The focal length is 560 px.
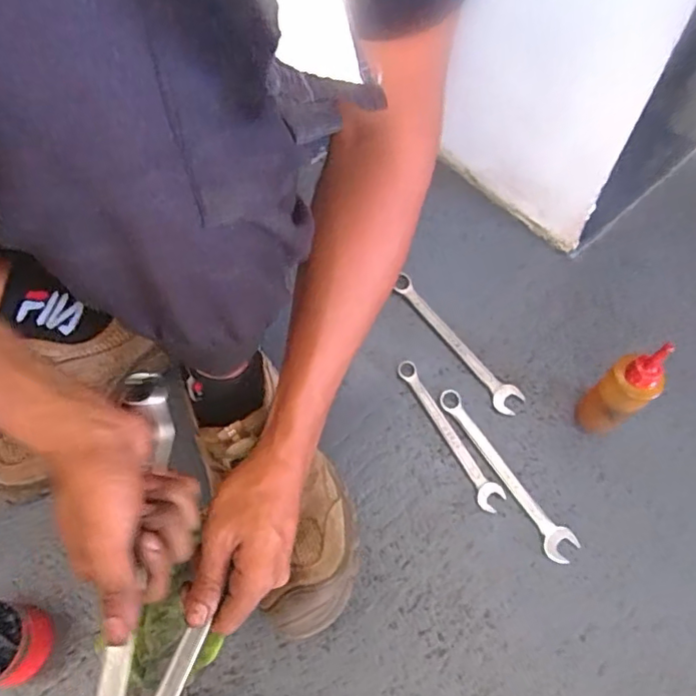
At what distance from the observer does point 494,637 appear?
1.549ft

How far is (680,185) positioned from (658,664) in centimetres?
56.0

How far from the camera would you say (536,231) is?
0.67 meters

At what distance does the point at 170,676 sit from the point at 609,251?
2.036 feet

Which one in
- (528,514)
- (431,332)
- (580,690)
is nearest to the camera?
(580,690)

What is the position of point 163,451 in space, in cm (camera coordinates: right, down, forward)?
(-13.4, 7.9, 41.7)

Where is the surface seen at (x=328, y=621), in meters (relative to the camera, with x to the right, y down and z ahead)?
(-0.014, 0.232, 0.459)

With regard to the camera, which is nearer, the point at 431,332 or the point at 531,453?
the point at 531,453

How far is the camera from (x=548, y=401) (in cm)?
57.4

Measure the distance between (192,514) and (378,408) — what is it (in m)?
0.24

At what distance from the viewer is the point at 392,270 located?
398 mm

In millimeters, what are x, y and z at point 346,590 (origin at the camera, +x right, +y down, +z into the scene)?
(1, 210, 469)

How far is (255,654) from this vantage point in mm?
475

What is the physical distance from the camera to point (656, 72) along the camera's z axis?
0.44 metres

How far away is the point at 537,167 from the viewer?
23.91 inches

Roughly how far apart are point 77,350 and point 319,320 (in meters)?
0.24

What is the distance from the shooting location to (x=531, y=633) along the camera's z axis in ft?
1.55

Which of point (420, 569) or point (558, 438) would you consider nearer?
point (420, 569)

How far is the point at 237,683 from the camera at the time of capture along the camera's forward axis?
46.4cm

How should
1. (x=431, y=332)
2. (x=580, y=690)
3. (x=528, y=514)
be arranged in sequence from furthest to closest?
(x=431, y=332)
(x=528, y=514)
(x=580, y=690)

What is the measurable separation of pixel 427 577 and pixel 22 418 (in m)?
0.35

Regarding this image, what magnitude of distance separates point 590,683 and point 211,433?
38.3cm

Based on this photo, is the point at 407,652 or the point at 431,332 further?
the point at 431,332
